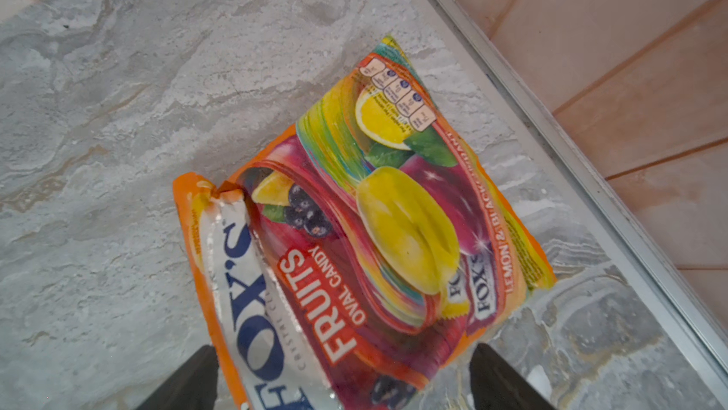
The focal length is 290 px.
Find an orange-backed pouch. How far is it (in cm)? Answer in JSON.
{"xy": [361, 248], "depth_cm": 11.7}
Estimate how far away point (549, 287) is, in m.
0.132
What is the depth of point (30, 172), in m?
0.155
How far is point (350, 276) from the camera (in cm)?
11.3
